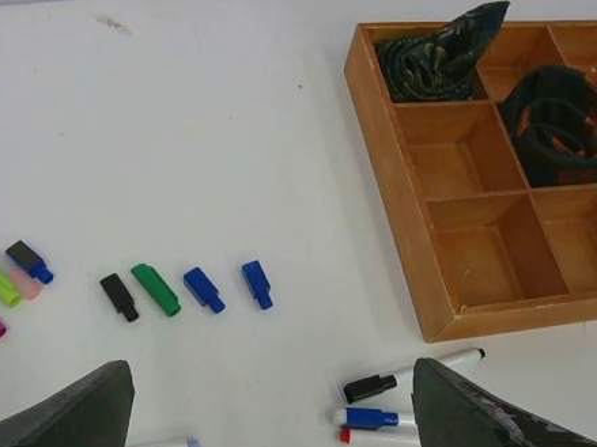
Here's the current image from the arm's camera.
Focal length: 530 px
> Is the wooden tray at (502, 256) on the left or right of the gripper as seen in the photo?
right
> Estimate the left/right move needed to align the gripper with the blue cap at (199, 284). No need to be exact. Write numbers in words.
left: five centimetres
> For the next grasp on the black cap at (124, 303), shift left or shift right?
left
